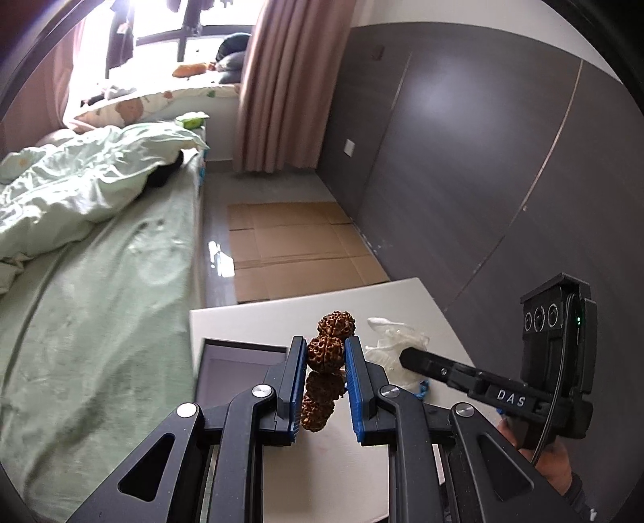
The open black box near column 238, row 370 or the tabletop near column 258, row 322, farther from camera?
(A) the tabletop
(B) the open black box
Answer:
A
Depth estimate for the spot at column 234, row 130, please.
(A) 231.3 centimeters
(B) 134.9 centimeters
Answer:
B
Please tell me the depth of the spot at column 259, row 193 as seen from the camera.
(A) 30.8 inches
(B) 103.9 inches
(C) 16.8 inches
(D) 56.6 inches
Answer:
D
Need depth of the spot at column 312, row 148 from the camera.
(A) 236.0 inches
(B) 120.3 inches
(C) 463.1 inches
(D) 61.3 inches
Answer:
D
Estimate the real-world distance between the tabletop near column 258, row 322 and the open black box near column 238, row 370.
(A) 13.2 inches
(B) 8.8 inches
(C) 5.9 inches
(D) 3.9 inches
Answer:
D
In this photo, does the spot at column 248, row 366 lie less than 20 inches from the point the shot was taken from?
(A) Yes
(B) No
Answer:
A
